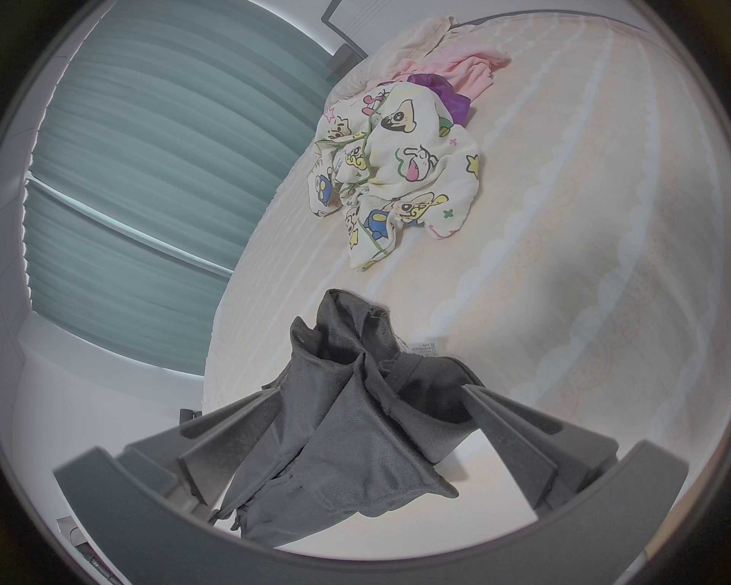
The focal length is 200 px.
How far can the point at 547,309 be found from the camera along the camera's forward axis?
9.2 centimetres

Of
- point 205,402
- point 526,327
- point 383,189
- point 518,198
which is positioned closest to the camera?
point 526,327

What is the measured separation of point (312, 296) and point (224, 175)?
4.659 ft

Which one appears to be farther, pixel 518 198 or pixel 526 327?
pixel 518 198

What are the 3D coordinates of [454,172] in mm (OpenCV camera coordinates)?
(73, -98, 138)

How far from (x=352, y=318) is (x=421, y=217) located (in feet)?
0.358

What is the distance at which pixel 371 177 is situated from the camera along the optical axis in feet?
0.702

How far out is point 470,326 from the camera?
0.410ft

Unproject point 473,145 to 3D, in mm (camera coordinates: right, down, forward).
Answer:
(93, -127, 132)

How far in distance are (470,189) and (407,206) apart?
0.055 metres

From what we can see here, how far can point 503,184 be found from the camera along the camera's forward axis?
13.3 cm

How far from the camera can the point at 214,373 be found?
2.348 ft

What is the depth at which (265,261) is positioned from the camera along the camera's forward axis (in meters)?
0.566

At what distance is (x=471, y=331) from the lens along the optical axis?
12.3 cm

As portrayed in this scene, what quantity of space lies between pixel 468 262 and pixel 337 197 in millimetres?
241

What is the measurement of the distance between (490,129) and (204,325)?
2.319m

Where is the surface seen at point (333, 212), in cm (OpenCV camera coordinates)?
(-5.5, -14.1, 33.2)

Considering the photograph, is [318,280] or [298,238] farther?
[298,238]

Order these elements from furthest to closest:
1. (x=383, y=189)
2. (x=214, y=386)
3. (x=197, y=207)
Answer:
1. (x=197, y=207)
2. (x=214, y=386)
3. (x=383, y=189)

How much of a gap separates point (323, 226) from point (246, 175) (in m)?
1.287

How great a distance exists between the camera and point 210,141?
2.857ft

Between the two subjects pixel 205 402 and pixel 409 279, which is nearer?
pixel 409 279

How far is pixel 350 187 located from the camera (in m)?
0.260
